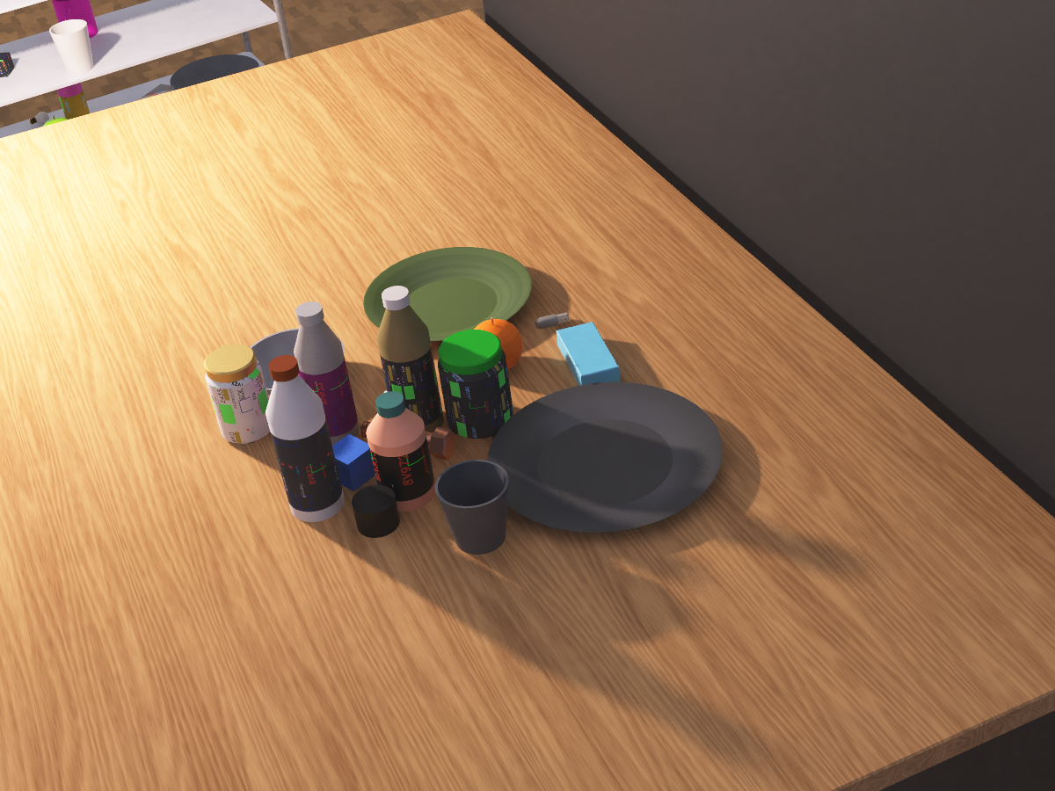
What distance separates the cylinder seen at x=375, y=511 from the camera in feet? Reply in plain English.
From where the picture was taken, the cylinder seen at x=375, y=511 is about 5.4 feet away.
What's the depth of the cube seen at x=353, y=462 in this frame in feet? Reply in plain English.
The cube seen at x=353, y=462 is at a depth of 5.6 feet.
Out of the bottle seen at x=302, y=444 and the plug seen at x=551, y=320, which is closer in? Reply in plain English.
Between the bottle seen at x=302, y=444 and the plug seen at x=551, y=320, the lens is nearest to the bottle.
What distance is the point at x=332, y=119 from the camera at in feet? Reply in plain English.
Along the camera's viewing axis, the point at x=332, y=119 is 8.1 feet out.
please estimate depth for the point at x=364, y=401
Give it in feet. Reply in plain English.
The image puts the point at x=364, y=401 at a depth of 6.1 feet.
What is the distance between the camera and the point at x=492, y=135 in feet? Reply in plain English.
The point at x=492, y=135 lies at roughly 7.8 feet from the camera.
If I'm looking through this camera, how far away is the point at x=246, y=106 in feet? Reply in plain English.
In this image, the depth of the point at x=246, y=106 is roughly 8.4 feet.
